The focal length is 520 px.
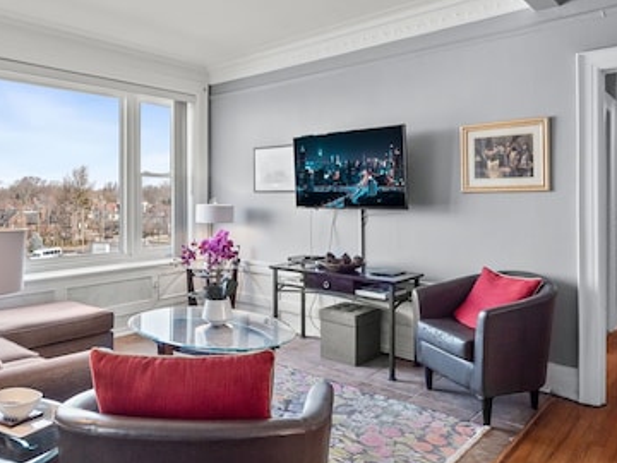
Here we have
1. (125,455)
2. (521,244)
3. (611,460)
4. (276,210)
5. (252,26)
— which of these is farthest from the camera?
(276,210)

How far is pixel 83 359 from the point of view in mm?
2190

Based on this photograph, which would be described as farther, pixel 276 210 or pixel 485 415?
pixel 276 210

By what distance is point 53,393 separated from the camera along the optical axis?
2.05 meters

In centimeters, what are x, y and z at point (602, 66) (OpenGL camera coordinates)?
(179, 101, -317)

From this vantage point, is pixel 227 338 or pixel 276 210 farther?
pixel 276 210

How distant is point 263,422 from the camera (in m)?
1.33

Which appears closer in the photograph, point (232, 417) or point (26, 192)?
point (232, 417)

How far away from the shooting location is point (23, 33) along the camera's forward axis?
411 centimetres

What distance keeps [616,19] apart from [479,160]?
1176 millimetres

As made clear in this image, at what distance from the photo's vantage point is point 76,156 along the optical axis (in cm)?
472

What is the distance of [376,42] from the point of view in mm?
4247

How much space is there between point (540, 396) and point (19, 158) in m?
4.42

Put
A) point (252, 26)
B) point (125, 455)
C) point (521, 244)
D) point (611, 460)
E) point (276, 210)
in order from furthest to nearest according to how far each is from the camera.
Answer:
1. point (276, 210)
2. point (252, 26)
3. point (521, 244)
4. point (611, 460)
5. point (125, 455)

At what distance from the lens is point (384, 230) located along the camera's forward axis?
4.34 meters

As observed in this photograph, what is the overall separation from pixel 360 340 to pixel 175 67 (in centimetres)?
335

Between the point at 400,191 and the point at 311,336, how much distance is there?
1683mm

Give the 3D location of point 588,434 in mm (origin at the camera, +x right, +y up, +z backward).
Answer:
(1526, -1102, -2965)

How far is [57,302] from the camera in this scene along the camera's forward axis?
426cm

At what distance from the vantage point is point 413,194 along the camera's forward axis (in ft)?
13.6

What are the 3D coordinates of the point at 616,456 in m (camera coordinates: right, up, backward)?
(1.53, -1.12, -2.71)

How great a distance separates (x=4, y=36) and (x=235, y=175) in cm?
244

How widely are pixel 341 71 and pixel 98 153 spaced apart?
2.44 meters
